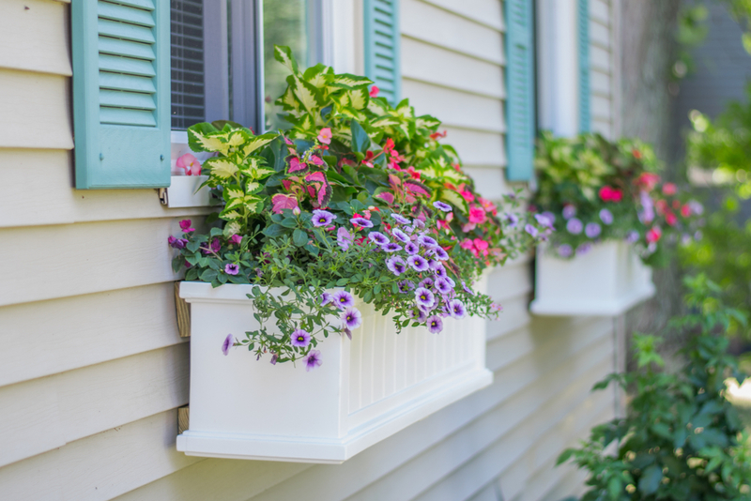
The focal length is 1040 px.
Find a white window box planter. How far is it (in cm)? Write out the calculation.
Position in the image: (327, 391)
Edges: (191, 391), (490, 374)
Size in the image = sqrt((490 - 191)^2 + (391 - 374)^2) = 299 px
Real size ≈ 54.0 cm
Depth = focal length * real size / size in the image = 1040 * 54.0 / 299 = 187.8 cm
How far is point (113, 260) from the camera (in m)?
1.82
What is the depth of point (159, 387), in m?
1.91
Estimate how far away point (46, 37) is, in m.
1.71
